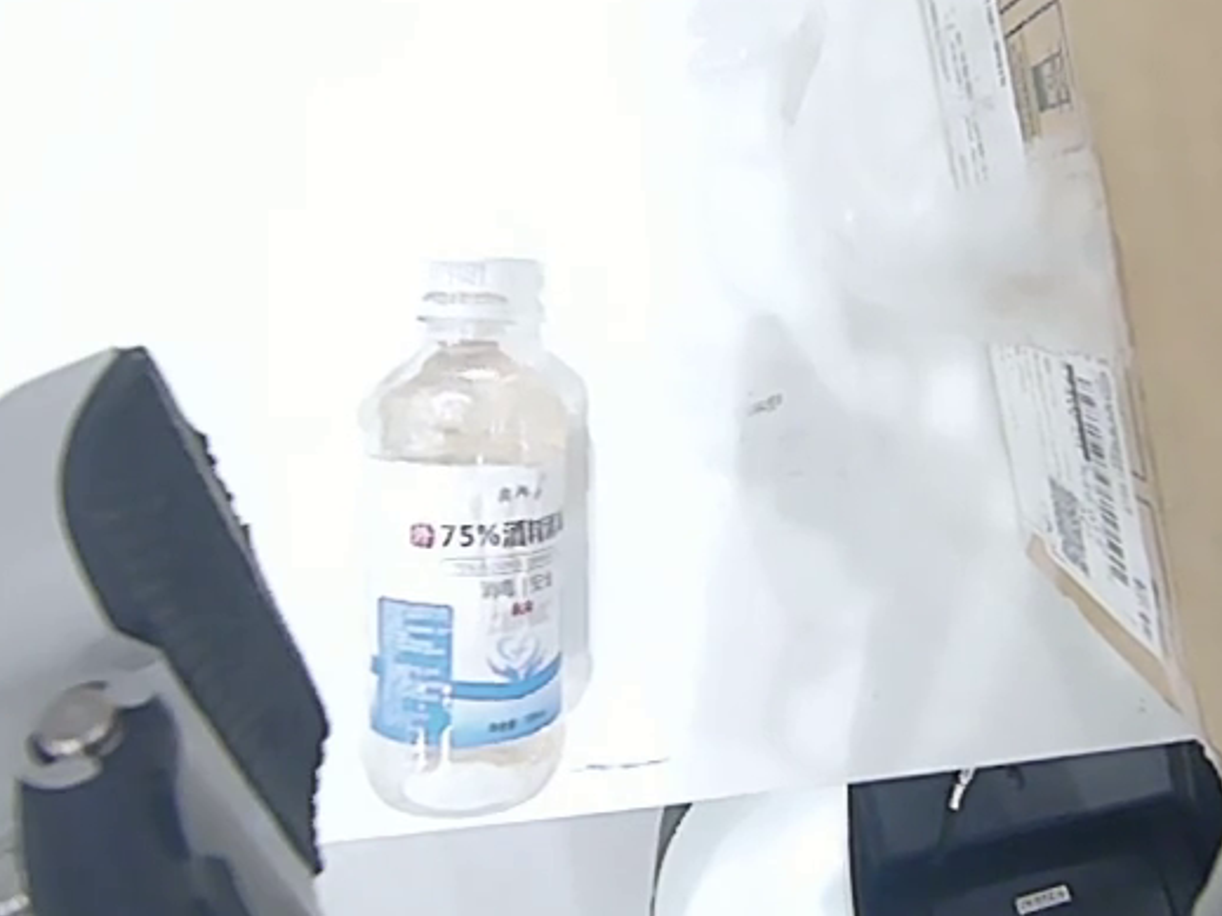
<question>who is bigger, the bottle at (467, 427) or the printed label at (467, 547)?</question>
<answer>bottle</answer>
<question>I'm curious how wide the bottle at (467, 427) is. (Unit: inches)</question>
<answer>2.4</answer>
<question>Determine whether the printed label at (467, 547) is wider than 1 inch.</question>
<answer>Yes</answer>
